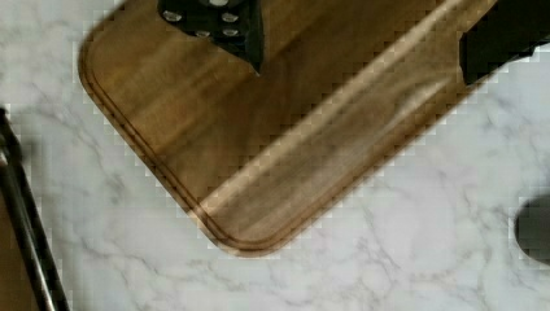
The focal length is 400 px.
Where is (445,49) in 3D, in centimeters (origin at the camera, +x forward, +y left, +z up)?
(40.0, -16.4, 10.1)

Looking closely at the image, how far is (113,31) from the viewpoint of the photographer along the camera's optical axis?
1.423 ft

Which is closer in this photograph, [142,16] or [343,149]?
[343,149]

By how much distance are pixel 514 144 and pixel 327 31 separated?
0.725 ft

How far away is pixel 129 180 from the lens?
0.42m

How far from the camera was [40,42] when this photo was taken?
44.5 centimetres

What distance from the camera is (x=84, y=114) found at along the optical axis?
0.43m

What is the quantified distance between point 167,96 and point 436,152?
0.927 ft

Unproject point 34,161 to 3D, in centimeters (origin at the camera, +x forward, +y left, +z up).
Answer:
(43.2, 26.5, -1.1)

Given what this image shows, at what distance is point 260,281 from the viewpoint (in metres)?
0.41

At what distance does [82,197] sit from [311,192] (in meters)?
0.24

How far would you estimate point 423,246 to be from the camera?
1.333 ft

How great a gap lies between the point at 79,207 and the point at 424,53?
0.39 metres

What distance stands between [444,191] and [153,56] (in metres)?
0.33

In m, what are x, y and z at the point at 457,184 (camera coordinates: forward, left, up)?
(0.408, -0.179, -0.034)

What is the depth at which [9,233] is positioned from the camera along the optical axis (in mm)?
385

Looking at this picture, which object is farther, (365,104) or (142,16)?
(142,16)

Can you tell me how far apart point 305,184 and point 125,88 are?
0.21m

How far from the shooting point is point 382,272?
0.41 metres

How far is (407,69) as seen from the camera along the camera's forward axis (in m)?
0.40
